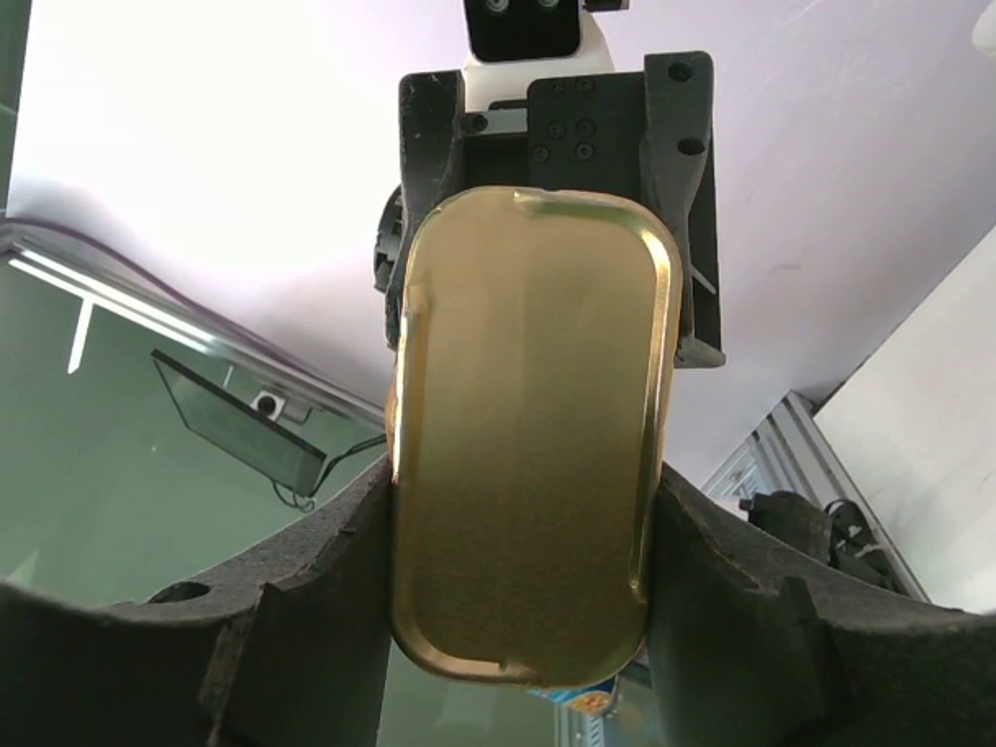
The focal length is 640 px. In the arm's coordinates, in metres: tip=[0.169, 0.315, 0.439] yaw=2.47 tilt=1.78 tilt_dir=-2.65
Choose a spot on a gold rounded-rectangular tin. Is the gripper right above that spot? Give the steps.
Gold rounded-rectangular tin: at (529, 397)
Going straight down, the gripper lands: right of the image
Error right in the image ≈ 0.025 m, ignoring height (the point only appears left of the landing spot because of the viewpoint)
Error up in the image ≈ -0.021 m
Image right, in the arm's axes = (cos(yaw), sin(yaw)) = (cos(2.47), sin(2.47)) = (-0.783, 0.622)
Image up, in the arm's axes = (-sin(yaw), cos(yaw)) = (-0.622, -0.783)
Move = error right · image right + error up · image up = 0.025 · (-0.783, 0.622) + (-0.021) · (-0.622, -0.783) = (-0.007, 0.032) m
Target = tip + move = (0.169, 0.315) + (-0.007, 0.032) = (0.162, 0.347) m
Distance to move = √((-0.007)² + 0.032²) = 0.033 m
Lined up (within 0.02 m)? 0.033 ≥ 0.02, so no
